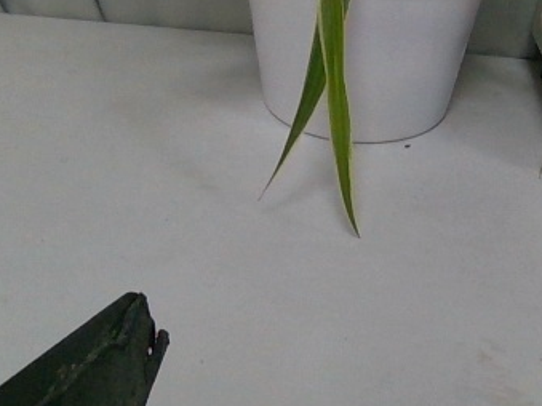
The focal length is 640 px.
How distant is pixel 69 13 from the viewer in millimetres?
621

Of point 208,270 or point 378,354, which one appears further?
point 208,270

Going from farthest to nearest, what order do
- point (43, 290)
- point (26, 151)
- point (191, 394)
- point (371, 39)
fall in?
point (26, 151) > point (371, 39) > point (43, 290) > point (191, 394)

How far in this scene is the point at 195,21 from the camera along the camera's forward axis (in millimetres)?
598

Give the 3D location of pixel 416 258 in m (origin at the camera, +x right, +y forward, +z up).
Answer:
(0.077, 0.332, -0.029)

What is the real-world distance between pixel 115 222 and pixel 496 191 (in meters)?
0.227

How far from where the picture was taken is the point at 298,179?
39.8cm

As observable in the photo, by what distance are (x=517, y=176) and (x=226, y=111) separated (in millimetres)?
215

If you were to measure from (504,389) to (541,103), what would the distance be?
305 millimetres

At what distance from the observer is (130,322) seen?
0.091 metres

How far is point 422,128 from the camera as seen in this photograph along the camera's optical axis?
0.438m

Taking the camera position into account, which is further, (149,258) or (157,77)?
(157,77)

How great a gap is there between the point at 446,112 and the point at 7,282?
319 millimetres

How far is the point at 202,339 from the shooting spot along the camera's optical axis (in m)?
0.288

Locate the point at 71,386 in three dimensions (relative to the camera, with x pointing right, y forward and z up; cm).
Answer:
(-2.3, 7.8, -2.1)

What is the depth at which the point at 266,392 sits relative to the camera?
262 millimetres

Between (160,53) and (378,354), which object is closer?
(378,354)

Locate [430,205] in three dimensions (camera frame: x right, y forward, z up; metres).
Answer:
(0.095, 0.373, -0.001)

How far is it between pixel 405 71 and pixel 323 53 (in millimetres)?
114

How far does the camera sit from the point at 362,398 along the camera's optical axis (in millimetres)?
257

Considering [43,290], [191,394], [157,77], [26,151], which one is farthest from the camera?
[157,77]

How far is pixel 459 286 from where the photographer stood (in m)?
0.312

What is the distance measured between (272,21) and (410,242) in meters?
0.167
